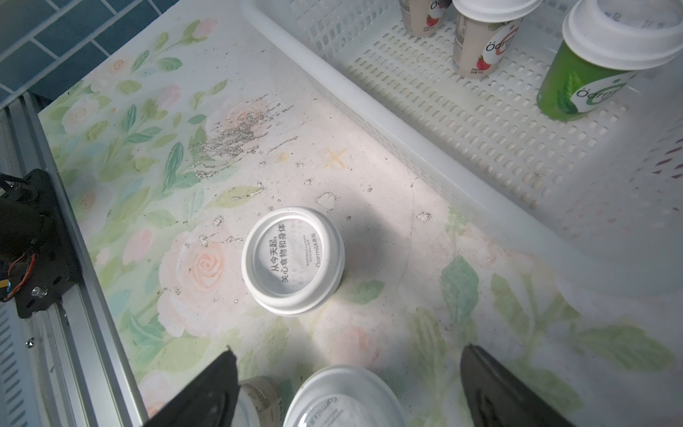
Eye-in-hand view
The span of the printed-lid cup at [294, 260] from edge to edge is 0.069 meters.
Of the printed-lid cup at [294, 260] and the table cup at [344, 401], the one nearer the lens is the table cup.
